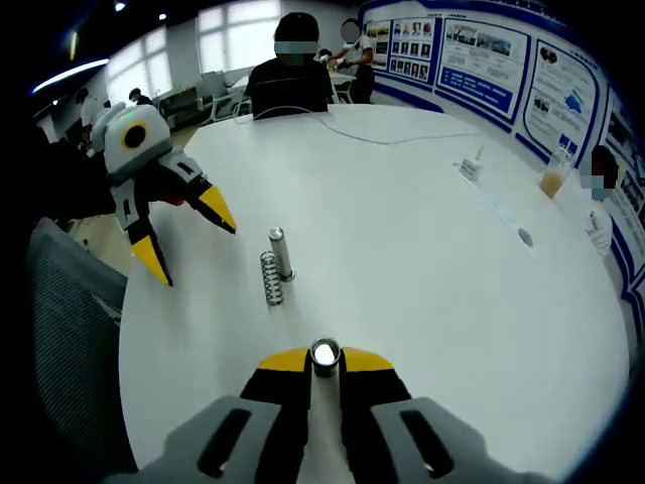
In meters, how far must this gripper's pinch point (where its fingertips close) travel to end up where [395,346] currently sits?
0.06

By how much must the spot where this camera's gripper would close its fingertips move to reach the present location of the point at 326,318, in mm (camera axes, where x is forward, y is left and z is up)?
(47, 4, 3)

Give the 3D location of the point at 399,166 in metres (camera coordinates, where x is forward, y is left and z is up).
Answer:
(0.337, -0.129, 0.144)

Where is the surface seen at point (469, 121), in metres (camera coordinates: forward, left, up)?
(1.639, -1.586, 1.416)

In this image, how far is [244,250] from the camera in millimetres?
217

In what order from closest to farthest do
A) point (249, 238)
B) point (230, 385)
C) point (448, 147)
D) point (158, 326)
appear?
1. point (230, 385)
2. point (158, 326)
3. point (249, 238)
4. point (448, 147)

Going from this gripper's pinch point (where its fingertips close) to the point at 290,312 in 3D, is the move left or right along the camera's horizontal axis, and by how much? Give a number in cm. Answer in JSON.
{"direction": "left", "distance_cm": 3.5}

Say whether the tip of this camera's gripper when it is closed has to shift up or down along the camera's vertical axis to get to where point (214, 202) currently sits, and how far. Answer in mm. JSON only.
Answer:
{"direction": "up", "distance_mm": 103}

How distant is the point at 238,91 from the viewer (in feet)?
4.60

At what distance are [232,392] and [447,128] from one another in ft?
2.77

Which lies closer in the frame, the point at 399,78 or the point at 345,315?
the point at 345,315

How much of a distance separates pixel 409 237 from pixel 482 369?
6.58 inches

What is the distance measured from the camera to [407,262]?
8.28 inches

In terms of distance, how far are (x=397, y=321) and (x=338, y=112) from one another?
61.3cm

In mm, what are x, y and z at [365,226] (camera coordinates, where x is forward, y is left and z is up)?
(242, -45, 26)

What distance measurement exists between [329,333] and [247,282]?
9.0cm

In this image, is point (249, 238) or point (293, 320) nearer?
point (293, 320)

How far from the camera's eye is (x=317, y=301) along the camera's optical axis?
0.18 m

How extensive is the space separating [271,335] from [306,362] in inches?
3.29

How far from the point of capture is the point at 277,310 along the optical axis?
0.18 meters

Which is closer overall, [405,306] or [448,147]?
[405,306]

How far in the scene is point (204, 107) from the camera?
254.4 cm

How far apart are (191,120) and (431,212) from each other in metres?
4.51

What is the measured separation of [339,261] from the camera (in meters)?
0.21

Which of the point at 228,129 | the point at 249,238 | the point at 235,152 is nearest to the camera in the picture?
the point at 249,238

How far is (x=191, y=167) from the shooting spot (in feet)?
0.55

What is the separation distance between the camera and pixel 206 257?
8.25 inches
